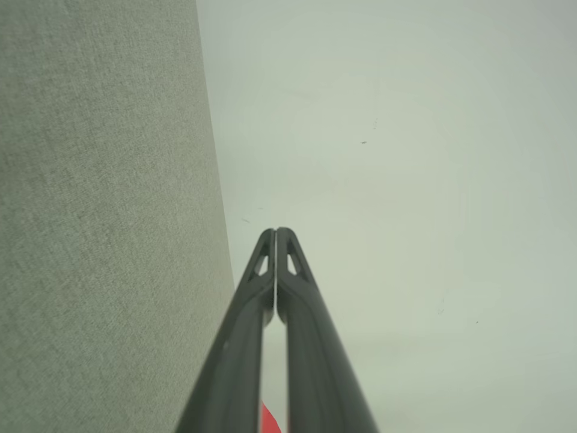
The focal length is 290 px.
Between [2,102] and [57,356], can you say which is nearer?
[2,102]

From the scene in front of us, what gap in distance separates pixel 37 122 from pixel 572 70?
698 mm

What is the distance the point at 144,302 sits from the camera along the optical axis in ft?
0.794

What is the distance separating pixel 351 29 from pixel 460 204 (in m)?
0.367

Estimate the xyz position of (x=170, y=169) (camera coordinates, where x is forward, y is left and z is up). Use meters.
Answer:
(0.314, 0.128, 0.052)

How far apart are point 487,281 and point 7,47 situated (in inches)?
30.36

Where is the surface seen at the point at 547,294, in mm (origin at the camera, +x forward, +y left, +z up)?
(628, -556, -167)

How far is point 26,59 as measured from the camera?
0.136 meters

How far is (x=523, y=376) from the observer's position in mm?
704

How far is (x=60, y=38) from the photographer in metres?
0.157

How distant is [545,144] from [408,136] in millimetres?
240

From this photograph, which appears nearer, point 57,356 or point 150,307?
point 57,356

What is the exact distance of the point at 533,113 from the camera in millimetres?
504

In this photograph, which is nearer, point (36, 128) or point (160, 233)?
point (36, 128)

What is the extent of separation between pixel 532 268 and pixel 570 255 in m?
0.074

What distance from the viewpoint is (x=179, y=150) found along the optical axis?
344 millimetres

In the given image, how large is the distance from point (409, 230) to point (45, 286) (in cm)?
57.6

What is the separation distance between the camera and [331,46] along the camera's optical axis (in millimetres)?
498

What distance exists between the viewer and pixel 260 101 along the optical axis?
513mm

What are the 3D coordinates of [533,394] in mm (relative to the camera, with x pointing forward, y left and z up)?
(724, -626, -453)

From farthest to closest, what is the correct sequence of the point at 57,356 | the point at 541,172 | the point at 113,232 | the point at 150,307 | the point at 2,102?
the point at 541,172
the point at 150,307
the point at 113,232
the point at 57,356
the point at 2,102

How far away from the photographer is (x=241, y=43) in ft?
1.629

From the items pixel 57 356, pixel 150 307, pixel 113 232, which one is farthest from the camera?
pixel 150 307
